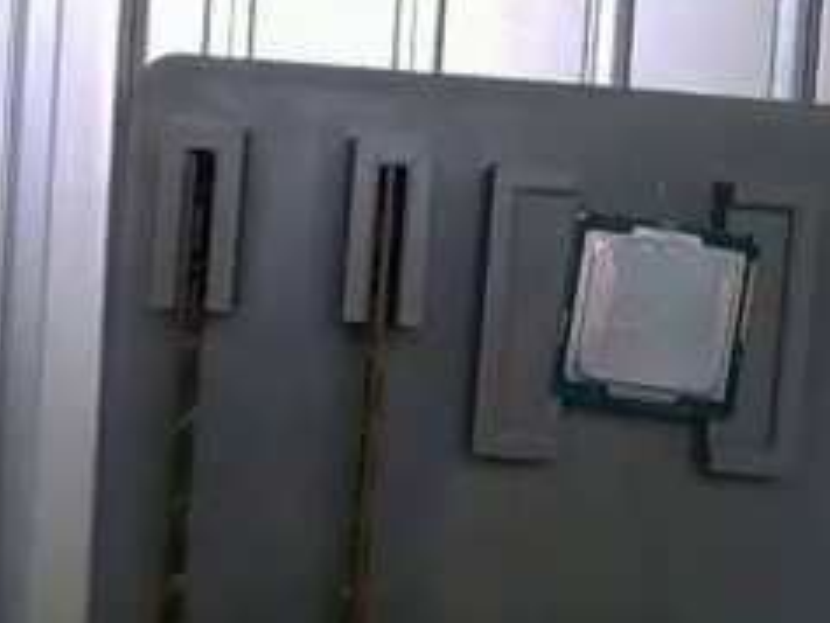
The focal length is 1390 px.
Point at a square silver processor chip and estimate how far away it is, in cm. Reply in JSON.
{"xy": [653, 327], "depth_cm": 26.7}
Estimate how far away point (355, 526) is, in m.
0.277
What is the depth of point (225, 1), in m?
0.285
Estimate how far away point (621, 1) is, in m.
0.285
